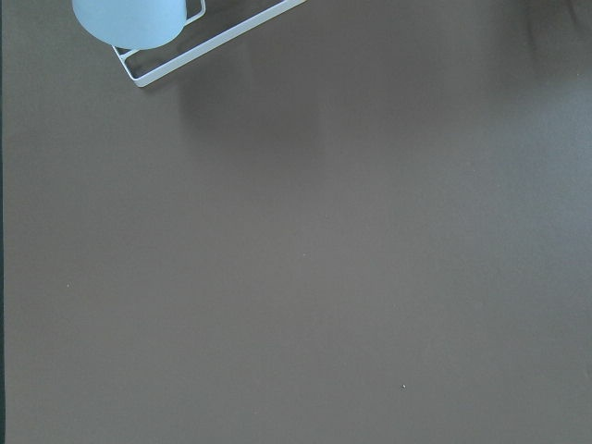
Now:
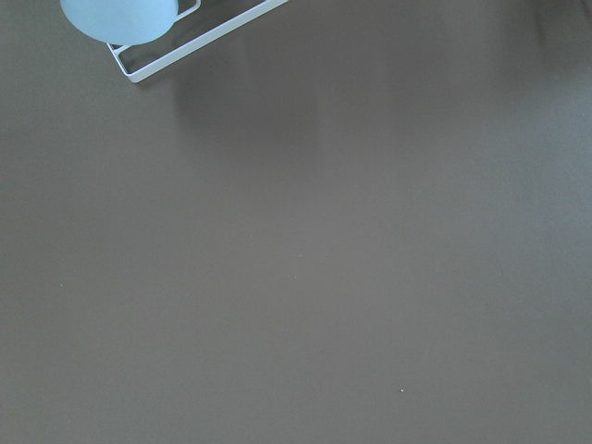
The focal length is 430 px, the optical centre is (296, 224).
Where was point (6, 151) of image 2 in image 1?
[13, 153]
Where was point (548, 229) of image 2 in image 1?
[543, 228]
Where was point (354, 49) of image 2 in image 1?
[354, 55]
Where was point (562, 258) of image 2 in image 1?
[556, 256]
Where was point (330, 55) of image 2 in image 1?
[331, 61]
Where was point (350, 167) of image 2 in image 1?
[351, 169]
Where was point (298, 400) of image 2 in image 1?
[302, 397]
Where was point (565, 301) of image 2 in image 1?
[560, 297]
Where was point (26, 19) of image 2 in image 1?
[33, 25]
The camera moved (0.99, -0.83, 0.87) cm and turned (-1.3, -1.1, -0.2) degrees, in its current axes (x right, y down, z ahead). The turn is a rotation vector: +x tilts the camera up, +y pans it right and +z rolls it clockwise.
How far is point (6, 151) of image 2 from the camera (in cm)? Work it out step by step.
Match in image 1: (13, 153)
Lens distortion: small
With the camera's turn undone = (13, 153) rotated by (1.3, 1.1, 0.2) degrees = (24, 143)
Parallax in x = 24 - 6 = 18 px
Pixels from centre = 24 - 296 = -272 px
Depth = (focal length * move right - pixels from centre * move ahead) / parallax = (430 * 0.99 - (-272) * 0.87) / 18 = (425.7 - (-236.64)) / 18 = 662.34 / 18 = 36.8 cm
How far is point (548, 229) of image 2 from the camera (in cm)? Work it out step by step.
Match in image 1: (543, 228)
Lens distortion: small
With the camera's turn undone = (543, 228) rotated by (1.3, 1.1, 0.2) degrees = (554, 219)
Parallax in y = 219 - 229 = -10 px
Pixels from centre = 219 - 224 = -5 px
Depth = (focal length * move down - pixels from centre * move ahead) / parallax = (430 * (-0.83) - (-5) * 0.87) / (-10) = (-356.9 - (-4.35)) / (-10) = -352.55 / (-10) = 35.3 cm
